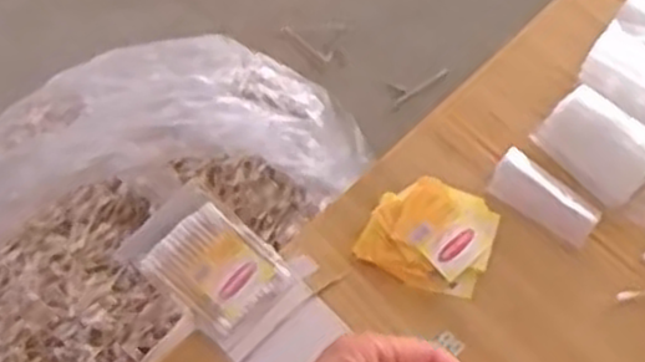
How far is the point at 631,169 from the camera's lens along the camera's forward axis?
20.75 inches

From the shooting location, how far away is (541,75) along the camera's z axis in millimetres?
572

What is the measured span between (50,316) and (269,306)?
436mm

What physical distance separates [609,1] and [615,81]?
0.069 metres

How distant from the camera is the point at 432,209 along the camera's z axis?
0.540 meters

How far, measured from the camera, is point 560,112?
21.49 inches

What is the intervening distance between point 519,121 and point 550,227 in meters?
0.070

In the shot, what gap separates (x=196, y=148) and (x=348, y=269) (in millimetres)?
416

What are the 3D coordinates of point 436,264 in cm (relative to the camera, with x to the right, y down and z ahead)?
(6.7, 4.9, 53.4)

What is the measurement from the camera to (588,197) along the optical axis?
1.779 feet

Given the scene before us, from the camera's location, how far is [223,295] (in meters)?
0.535

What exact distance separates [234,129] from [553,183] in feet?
1.440

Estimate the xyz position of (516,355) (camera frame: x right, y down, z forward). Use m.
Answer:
(0.110, 0.099, 0.516)

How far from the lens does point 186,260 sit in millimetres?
547

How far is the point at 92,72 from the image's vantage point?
1.039 metres

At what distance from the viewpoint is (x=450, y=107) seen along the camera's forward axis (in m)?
0.571

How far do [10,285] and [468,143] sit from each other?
55.7cm

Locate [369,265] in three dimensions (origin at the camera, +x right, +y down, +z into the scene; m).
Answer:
(0.028, 0.050, 0.541)
